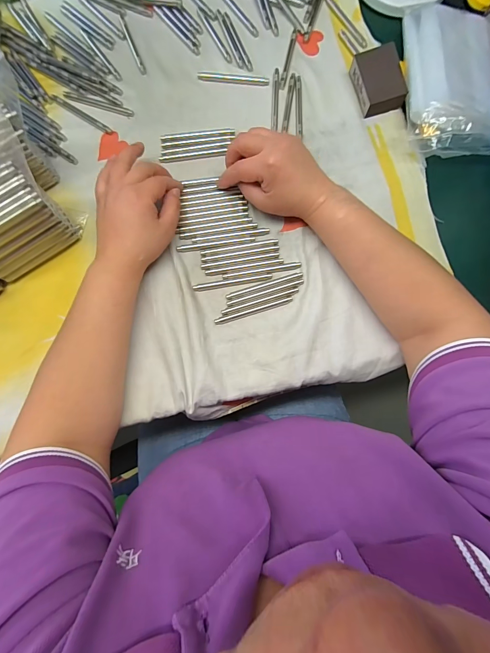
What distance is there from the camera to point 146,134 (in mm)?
393

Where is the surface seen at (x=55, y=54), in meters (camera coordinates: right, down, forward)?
(-0.250, -0.360, 0.405)

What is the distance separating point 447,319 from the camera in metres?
0.30

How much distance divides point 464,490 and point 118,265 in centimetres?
33.5

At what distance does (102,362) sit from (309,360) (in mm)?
220

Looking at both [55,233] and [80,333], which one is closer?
[80,333]

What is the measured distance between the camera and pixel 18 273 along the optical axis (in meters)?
0.35

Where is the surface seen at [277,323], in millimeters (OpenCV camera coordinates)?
(38, -3, 360)

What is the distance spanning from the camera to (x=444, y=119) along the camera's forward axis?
0.36 m

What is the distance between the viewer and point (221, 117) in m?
0.40

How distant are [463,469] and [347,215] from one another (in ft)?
0.82

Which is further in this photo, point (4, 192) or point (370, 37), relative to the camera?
point (370, 37)

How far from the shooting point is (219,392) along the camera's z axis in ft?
1.13

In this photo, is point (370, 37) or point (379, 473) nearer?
point (379, 473)

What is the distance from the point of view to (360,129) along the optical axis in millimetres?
401

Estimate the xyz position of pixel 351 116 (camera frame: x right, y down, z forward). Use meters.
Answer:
(0.141, -0.278, 0.405)

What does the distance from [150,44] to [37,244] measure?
1.039ft

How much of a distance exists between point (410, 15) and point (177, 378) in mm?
563

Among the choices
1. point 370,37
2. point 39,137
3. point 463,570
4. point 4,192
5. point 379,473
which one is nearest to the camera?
point 463,570

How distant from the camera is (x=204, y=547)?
217mm

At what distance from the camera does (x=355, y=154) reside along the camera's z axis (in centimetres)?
39.5

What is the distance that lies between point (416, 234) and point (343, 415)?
0.30 meters

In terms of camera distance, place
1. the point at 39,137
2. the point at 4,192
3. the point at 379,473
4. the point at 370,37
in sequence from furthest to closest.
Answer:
the point at 370,37, the point at 39,137, the point at 4,192, the point at 379,473
